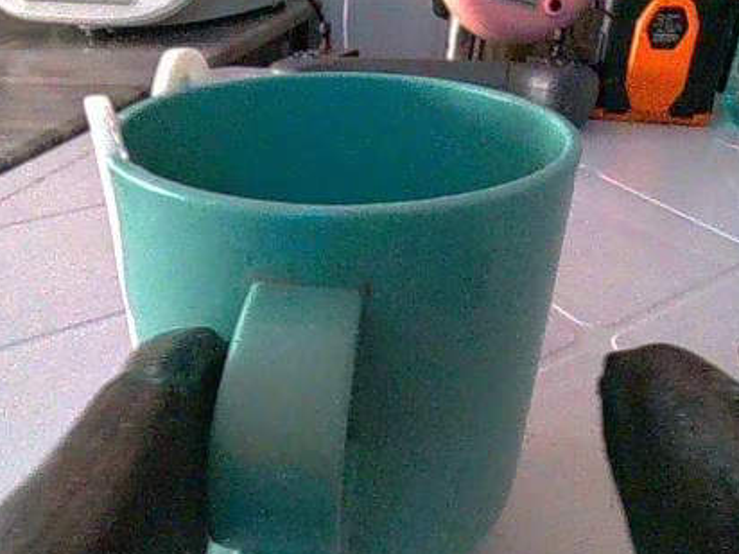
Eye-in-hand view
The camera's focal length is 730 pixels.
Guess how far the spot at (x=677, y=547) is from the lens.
roughly 76 millimeters
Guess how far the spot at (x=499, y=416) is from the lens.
roughly 125 millimeters
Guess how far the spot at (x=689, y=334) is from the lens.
roughly 246 millimeters
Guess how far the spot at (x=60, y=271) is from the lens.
roughly 278 millimeters
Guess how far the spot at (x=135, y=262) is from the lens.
roughly 110 millimeters
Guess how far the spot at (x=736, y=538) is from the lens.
roughly 65 millimeters
